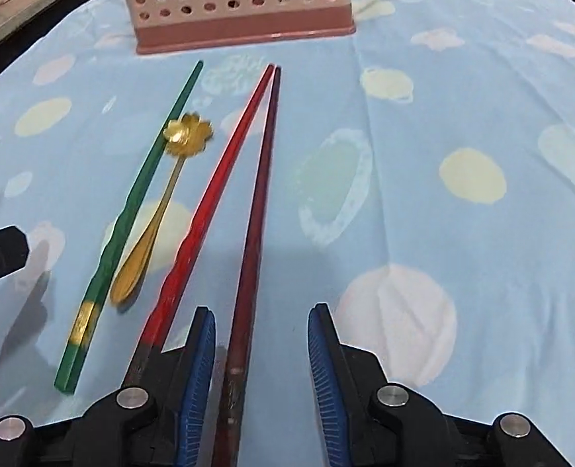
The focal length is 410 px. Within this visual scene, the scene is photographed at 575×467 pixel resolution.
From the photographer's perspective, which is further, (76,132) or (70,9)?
(70,9)

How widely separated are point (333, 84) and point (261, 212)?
111 mm

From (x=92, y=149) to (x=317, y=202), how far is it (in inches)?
5.88

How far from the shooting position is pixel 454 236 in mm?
164

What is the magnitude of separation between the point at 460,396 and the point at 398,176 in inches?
4.16

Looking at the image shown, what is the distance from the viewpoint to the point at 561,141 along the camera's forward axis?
19.2 centimetres

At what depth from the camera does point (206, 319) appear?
4.44 inches

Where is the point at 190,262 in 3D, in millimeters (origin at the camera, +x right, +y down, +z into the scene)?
(-40, 13, 169)

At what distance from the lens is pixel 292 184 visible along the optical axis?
0.193m

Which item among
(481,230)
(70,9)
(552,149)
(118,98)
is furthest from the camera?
(70,9)

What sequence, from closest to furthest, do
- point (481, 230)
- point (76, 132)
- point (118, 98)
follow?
point (481, 230) → point (76, 132) → point (118, 98)

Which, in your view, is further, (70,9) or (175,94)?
(70,9)

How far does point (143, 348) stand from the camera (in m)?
0.143

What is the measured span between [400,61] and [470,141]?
0.091 metres

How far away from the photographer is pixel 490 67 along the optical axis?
244 mm

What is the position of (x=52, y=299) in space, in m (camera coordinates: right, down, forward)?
(-0.108, 0.031, 0.165)

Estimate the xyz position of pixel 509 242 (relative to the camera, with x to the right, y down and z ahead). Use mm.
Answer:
(96, 5, 158)

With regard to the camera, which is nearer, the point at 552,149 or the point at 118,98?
the point at 552,149

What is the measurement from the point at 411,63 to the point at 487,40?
87 mm

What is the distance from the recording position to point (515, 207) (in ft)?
0.554

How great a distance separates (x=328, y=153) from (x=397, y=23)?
0.179m

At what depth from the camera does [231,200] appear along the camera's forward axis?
0.627ft

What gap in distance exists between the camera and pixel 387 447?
0.070 metres
